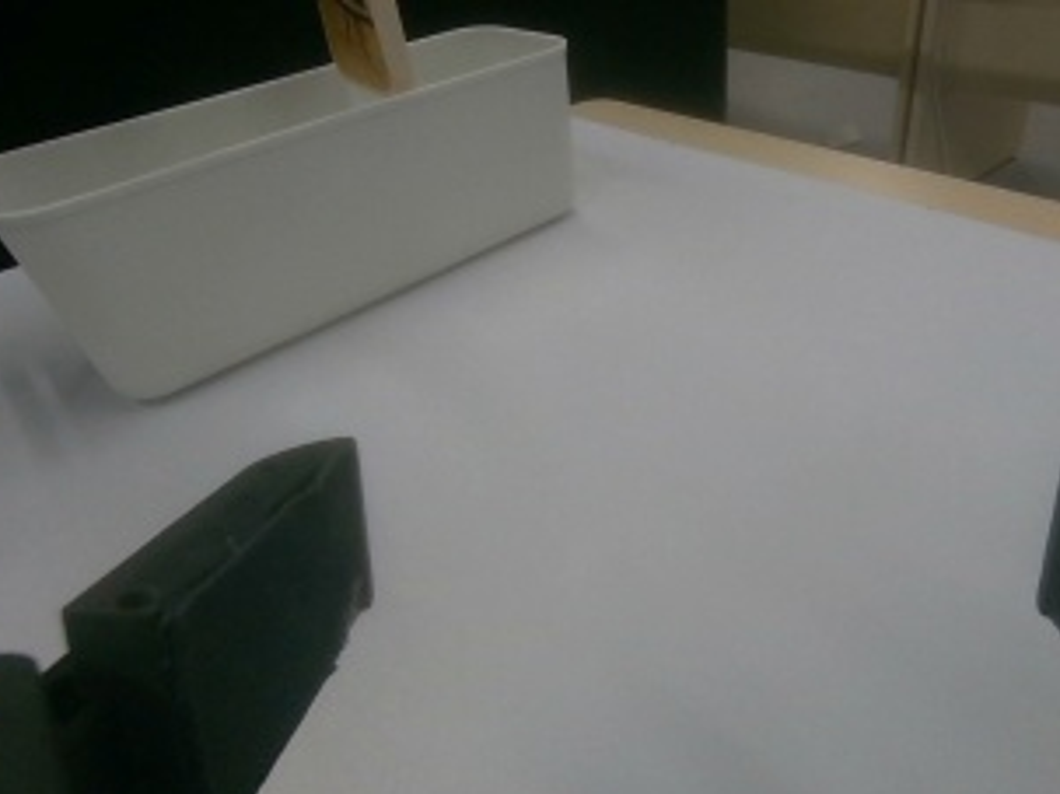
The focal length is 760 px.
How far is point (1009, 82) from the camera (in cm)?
157.0
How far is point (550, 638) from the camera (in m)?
0.23
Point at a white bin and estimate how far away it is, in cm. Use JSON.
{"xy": [218, 218], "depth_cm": 31.9}
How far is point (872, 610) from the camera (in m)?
0.22
